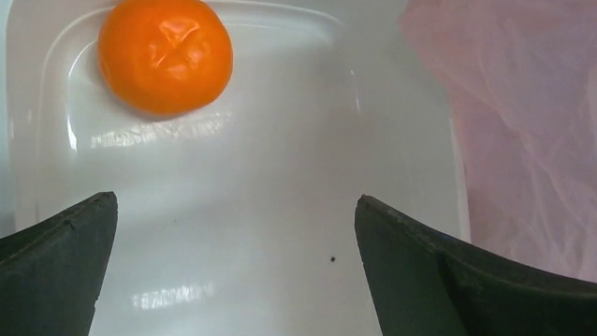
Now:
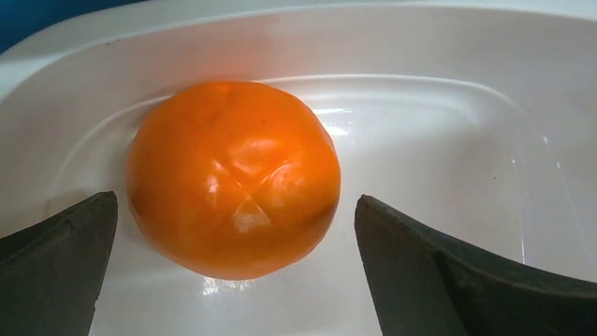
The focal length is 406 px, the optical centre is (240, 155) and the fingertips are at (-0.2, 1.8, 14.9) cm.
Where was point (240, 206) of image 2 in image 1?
[169, 52]
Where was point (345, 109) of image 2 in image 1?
[243, 27]
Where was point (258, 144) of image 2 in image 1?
[182, 19]
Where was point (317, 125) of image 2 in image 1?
[220, 22]
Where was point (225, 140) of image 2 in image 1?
[162, 15]
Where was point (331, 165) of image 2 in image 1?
[227, 45]
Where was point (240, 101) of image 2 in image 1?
out of view
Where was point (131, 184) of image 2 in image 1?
[99, 60]
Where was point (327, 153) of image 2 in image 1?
[224, 37]
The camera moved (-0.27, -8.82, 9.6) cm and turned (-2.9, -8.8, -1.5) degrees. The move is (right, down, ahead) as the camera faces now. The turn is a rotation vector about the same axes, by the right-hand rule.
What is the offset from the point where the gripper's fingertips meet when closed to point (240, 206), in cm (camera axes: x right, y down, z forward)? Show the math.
Same point in image 1: (169, 52)
Lens distortion: small
With the camera's turn undone = (169, 52) rotated by (2.9, 8.8, 1.5) degrees = (234, 30)
Shift in y = 30 - 206 = -176 px
Pixels from centre = 30 - 155 = -125 px
Depth = (focal length * move down - pixels from centre * move ahead) / shift = (406 * (-8.82) - (-125) * 9.6) / (-176) = (-3580.92 - (-1200)) / (-176) = -2380.92 / (-176) = 13.5 cm
Right of the camera = (x - centre x) * depth / focal length = (240 - 240) * 13.5 / 406 = 0.0 cm
Down from the camera = (y - centre y) * depth / focal length = (206 - 155) * 13.5 / 406 = 1.7 cm
Offset = (right, down, depth) - fingertips = (0.0, 1.7, 13.5) - (-0.2, 1.8, 14.9) = (0.2, -0.1, -1.4) cm
Between the fingers? maybe
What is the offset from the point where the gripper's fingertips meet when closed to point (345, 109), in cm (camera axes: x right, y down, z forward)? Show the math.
Same point in image 1: (243, 27)
Lens distortion: small
With the camera's turn undone = (243, 27) rotated by (2.9, 8.8, 1.5) degrees = (310, 3)
Shift in y = 3 - 109 = -106 px
Pixels from centre = 3 - 155 = -152 px
Depth = (focal length * move down - pixels from centre * move ahead) / shift = (406 * (-8.82) - (-152) * 9.6) / (-106) = (-3580.92 - (-1459.2)) / (-106) = -2121.72 / (-106) = 20.0 cm
Right of the camera = (x - centre x) * depth / focal length = (345 - 240) * 20.0 / 406 = 5.2 cm
Down from the camera = (y - centre y) * depth / focal length = (109 - 155) * 20.0 / 406 = -2.3 cm
Offset = (right, down, depth) - fingertips = (5.2, -2.3, 20.0) - (-0.2, 1.8, 14.9) = (5.4, -4.1, 5.1) cm
Between the fingers? no
